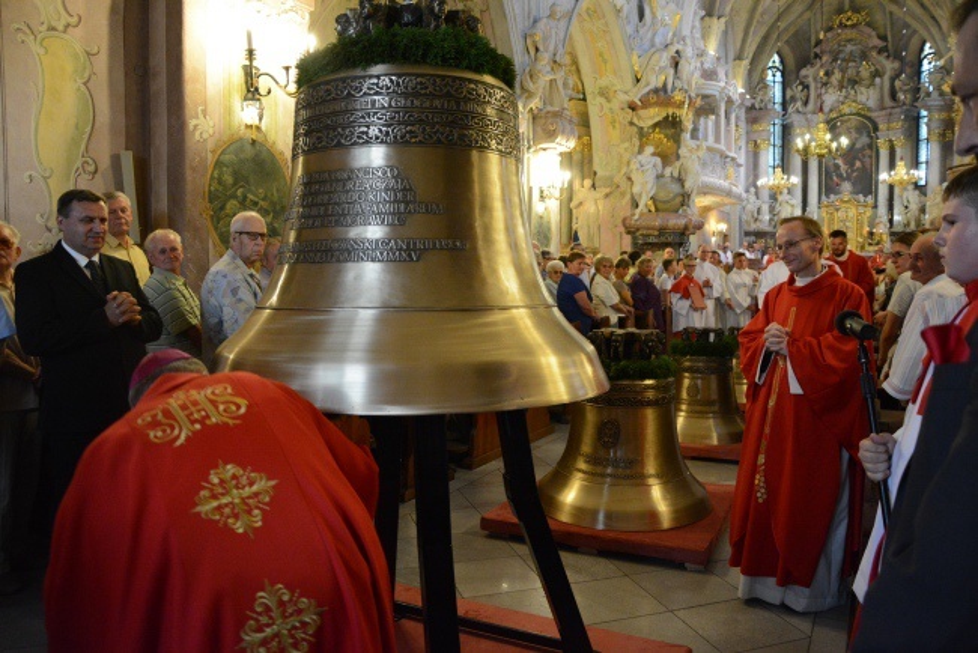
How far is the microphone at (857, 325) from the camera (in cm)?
210.5
